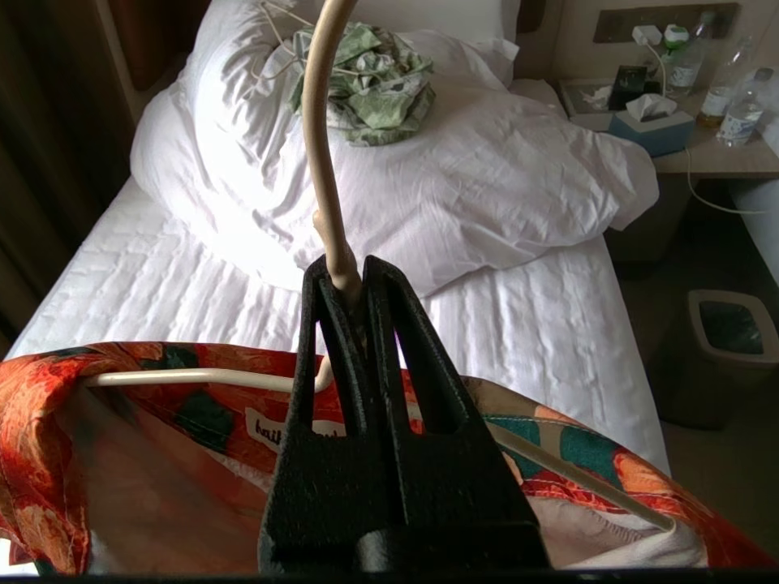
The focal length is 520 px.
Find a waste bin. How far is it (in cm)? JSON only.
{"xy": [715, 359], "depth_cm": 116.7}
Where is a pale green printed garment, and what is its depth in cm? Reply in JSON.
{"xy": [379, 96], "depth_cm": 88.3}
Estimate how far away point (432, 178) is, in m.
0.921
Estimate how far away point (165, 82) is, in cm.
152.6
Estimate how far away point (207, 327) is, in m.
1.021
